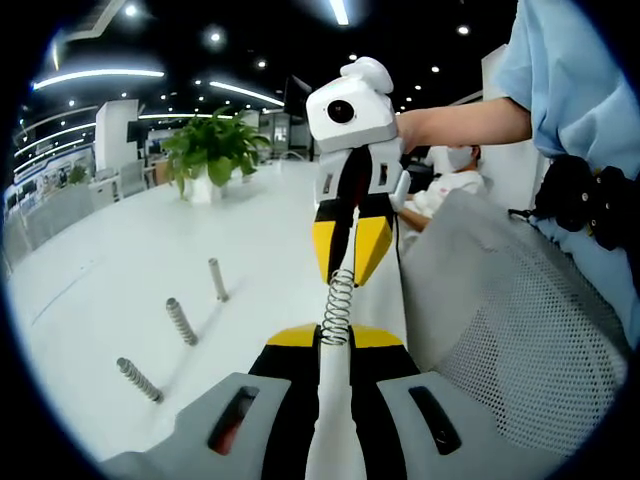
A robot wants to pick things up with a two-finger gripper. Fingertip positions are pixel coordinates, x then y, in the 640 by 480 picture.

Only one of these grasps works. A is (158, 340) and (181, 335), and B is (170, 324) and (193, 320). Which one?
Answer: B

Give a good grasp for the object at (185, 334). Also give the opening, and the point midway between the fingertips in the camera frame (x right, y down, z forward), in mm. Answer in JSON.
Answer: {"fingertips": [[170, 320], [196, 326]], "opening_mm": 34, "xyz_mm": [-145, 90, 160]}

